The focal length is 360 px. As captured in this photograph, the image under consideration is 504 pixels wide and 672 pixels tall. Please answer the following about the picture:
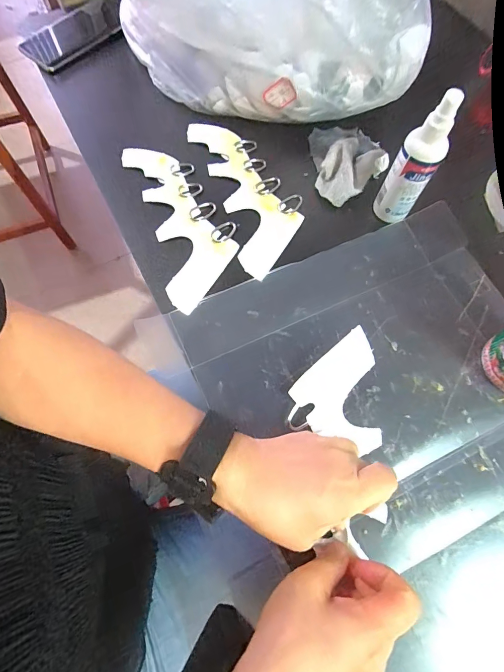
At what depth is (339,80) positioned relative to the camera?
373 millimetres

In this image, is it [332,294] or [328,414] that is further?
[332,294]

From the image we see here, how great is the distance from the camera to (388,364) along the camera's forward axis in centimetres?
33.4

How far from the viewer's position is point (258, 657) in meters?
0.20

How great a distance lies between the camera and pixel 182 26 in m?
0.41

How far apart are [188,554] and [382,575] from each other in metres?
0.25

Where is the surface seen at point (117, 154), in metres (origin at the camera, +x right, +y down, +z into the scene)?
(-0.162, -0.218, 0.427)

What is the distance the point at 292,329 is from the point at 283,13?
0.32m

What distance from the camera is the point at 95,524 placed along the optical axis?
0.33 m

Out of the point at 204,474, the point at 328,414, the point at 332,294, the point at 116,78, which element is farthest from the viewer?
the point at 116,78

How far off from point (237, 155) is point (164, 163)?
3.39 inches

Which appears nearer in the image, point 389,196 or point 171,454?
point 171,454

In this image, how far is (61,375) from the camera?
21.1 cm

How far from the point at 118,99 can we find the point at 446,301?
1.555 feet

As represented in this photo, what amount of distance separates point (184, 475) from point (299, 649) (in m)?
0.11

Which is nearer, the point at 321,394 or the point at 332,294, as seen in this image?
the point at 321,394

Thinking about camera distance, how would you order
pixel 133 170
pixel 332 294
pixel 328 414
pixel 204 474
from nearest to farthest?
pixel 204 474 < pixel 328 414 < pixel 332 294 < pixel 133 170

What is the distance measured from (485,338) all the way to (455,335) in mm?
28

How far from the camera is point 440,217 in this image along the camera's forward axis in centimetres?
38.2

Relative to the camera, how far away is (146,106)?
17.97 inches

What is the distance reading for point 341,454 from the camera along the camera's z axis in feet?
0.81

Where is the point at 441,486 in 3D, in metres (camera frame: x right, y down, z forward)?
(0.158, 0.125, 0.295)

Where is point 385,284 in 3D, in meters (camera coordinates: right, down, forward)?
(0.137, -0.053, 0.368)
